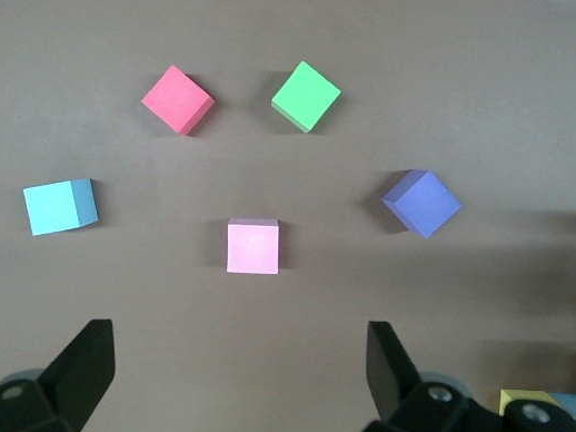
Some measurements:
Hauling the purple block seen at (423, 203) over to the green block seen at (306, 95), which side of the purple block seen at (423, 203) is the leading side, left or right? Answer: Left
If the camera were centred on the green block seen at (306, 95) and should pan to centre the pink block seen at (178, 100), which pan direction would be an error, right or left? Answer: Right
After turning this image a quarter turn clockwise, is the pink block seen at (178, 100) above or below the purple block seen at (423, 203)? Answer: Above
